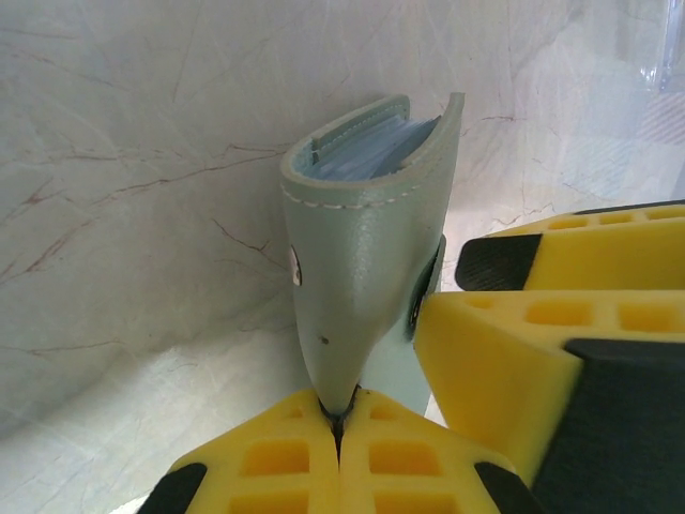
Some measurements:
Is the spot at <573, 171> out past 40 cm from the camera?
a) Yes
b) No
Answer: b
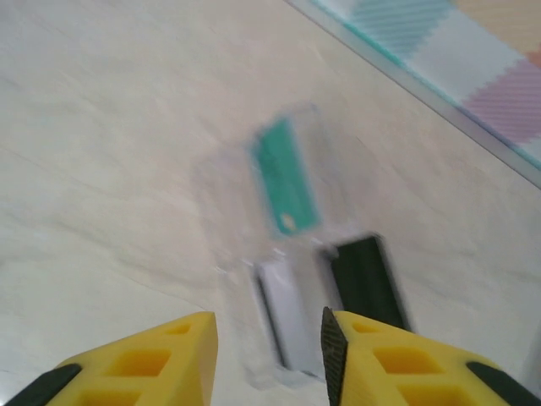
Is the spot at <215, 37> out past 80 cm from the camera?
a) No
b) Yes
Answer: a
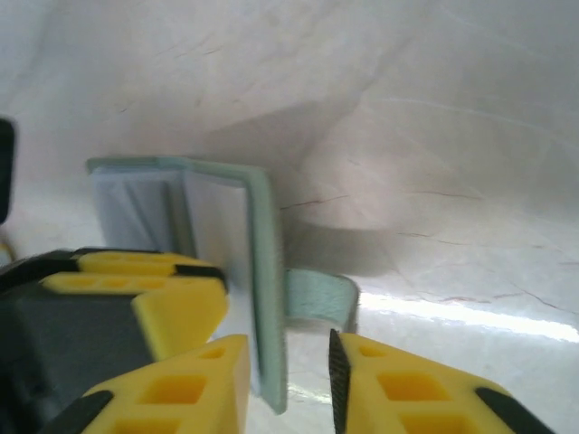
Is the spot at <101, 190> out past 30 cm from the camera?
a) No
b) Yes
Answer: a
